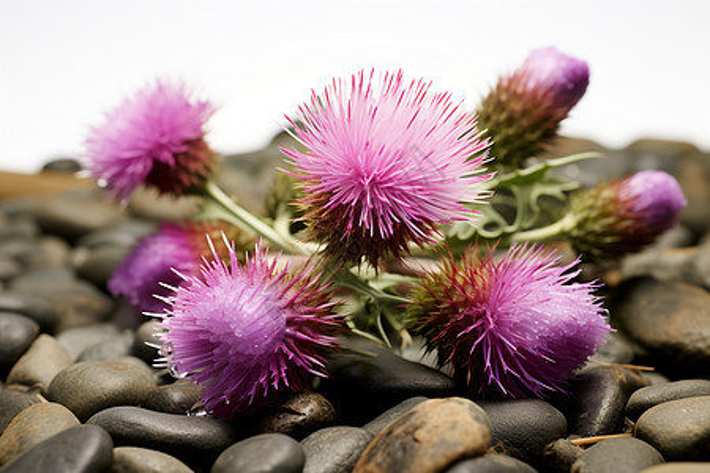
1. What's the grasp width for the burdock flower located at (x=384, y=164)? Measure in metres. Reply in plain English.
The real-world width of the burdock flower located at (x=384, y=164) is close to 0.035 m.
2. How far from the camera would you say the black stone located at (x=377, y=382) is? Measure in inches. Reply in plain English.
Measured from the camera, the black stone located at (x=377, y=382) is 8.1 in away.
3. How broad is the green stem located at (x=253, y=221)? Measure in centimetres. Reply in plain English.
The green stem located at (x=253, y=221) is approximately 0.4 cm in width.
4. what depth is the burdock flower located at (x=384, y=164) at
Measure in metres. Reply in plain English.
The estimated depth of the burdock flower located at (x=384, y=164) from the camera is 0.187 m.
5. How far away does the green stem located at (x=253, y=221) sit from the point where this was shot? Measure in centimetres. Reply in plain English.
The green stem located at (x=253, y=221) has a depth from the camera of 25.2 cm.
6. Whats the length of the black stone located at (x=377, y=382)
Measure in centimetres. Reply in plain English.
The longest side of the black stone located at (x=377, y=382) is approximately 2.6 cm.
